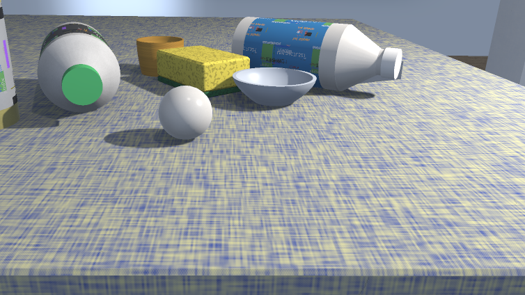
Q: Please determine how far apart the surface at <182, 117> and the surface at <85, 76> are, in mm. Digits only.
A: 90
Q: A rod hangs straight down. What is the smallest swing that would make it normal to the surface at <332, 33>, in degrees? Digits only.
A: 37
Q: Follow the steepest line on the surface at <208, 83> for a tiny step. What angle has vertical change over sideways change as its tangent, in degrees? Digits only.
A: 90
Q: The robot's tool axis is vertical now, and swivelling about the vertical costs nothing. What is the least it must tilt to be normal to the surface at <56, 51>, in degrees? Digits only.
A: 50
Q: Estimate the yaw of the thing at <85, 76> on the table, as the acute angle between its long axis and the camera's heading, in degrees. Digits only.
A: 25
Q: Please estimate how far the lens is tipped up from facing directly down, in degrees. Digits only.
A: 68
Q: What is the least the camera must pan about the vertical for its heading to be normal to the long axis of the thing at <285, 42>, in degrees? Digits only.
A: 28
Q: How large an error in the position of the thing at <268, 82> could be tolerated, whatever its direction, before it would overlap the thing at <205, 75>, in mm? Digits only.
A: 4
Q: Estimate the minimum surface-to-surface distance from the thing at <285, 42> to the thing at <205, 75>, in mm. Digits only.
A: 6
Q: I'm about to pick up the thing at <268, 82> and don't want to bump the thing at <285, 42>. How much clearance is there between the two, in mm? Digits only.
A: 4
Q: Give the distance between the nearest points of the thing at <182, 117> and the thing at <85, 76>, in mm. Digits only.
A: 53
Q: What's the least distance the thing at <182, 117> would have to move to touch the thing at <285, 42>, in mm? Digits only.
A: 152
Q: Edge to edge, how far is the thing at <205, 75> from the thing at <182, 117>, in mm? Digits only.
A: 90
